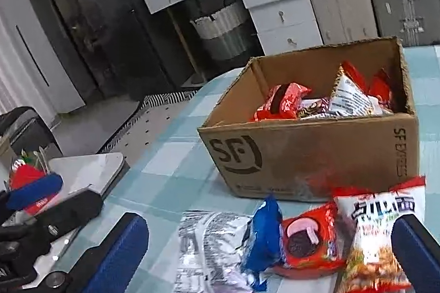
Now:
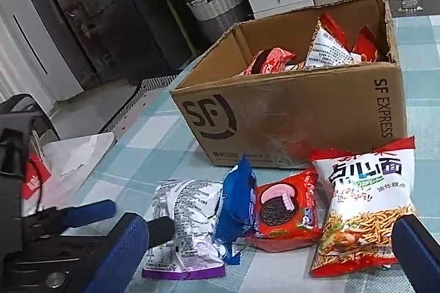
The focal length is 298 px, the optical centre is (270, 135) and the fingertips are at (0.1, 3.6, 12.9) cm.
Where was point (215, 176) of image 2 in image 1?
[239, 209]
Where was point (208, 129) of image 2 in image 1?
[233, 165]
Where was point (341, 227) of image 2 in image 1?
[363, 259]
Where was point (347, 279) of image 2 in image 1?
out of view
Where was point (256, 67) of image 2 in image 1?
[275, 103]
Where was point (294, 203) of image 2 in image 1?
[318, 236]
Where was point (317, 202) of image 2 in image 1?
[337, 234]
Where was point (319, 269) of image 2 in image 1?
out of view
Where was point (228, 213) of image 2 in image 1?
[260, 248]
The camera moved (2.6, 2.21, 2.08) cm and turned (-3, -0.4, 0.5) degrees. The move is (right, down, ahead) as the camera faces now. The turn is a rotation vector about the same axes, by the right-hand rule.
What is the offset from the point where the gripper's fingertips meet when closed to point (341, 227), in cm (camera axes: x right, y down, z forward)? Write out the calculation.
Match in image 1: (363, 259)
Lens distortion: too large to triangulate
Depth ≈ 19.1 cm
Right of the camera ≈ 4.8 cm
Down from the camera ≈ 6.2 cm
Offset = (right, down, depth) - fingertips = (4.8, 6.2, 19.1) - (0.1, 3.6, 12.9) = (4.7, 2.6, 6.2) cm
Between the fingers? no
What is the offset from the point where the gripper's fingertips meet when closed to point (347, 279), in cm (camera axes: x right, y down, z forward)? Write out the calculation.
Match in image 1: out of view, so can't triangulate
Depth ≈ 20.0 cm
Right of the camera ≈ 5.9 cm
Down from the camera ≈ 10.9 cm
Offset = (right, down, depth) - fingertips = (5.9, 10.9, 20.0) - (0.1, 3.6, 12.9) = (5.8, 7.3, 7.1) cm
Between the fingers? no
